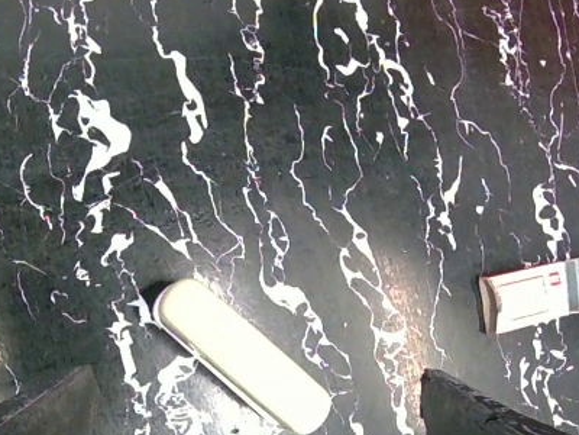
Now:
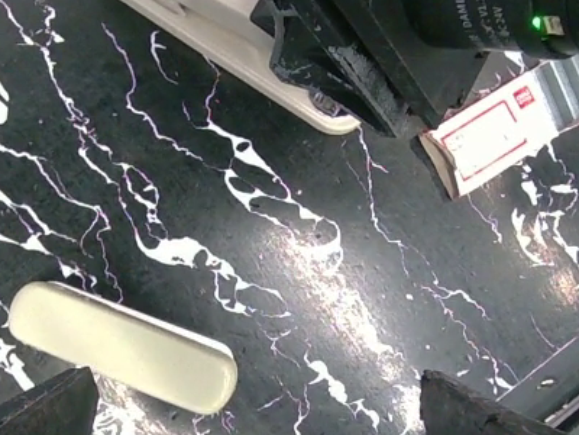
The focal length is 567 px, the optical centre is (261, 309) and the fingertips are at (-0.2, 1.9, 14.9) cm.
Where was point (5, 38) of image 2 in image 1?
[221, 82]
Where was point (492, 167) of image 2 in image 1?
[522, 320]
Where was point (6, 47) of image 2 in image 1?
[220, 89]
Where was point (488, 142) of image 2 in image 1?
[524, 301]
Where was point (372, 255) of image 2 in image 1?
[421, 355]
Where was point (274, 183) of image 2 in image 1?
[372, 272]
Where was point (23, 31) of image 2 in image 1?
[237, 83]
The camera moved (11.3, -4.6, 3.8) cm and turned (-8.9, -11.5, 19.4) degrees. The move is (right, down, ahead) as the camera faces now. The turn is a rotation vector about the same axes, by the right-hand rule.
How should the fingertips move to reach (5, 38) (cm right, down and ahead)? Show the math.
Same point in image 1: (221, 82)
Lens distortion: small
Corrected for the turn = (221, 82) rotated by (8.9, 11.5, -19.4) degrees = (240, -15)
Disparity in x = 240 - 5 = 235 px
Pixels from centre = 240 - 261 = -21 px
Depth = (focal length · move right - pixels from centre · move ahead) / disparity = (567 · 11.3 - (-21) · 3.8) / 235 = (6407.1 - (-79.8)) / 235 = 6486.9 / 235 = 27.6 cm
Right of the camera ≈ -12.6 cm
Down from the camera ≈ -13.4 cm
From the fingertips = (right, down, depth) - fingertips = (-12.6, -13.4, 27.6) - (-0.2, 1.9, 14.9) = (-12.4, -15.3, 12.7) cm
Would closing now pinch that exact spot? no
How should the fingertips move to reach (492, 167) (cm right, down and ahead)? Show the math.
Same point in image 1: (522, 320)
Lens distortion: small
Corrected for the turn = (522, 320) rotated by (8.9, 11.5, -19.4) degrees = (653, 107)
Disparity in x = 653 - 492 = 161 px
Pixels from centre = 653 - 261 = 392 px
Depth = (focal length · move right - pixels from centre · move ahead) / disparity = (567 · 11.3 - 392 · 3.8) / 161 = (6407.1 - 1489.6) / 161 = 4917.5 / 161 = 30.5 cm
Right of the camera = (x - centre x) · depth / focal length = (492 - 261) · 30.5 / 567 = 12.4 cm
Down from the camera = (y - centre y) · depth / focal length = (167 - 309) · 30.5 / 567 = -7.6 cm
From the fingertips = (right, down, depth) - fingertips = (12.4, -7.6, 30.5) - (-0.2, 1.9, 14.9) = (12.6, -9.5, 15.6) cm
Would closing now pinch that exact spot? no
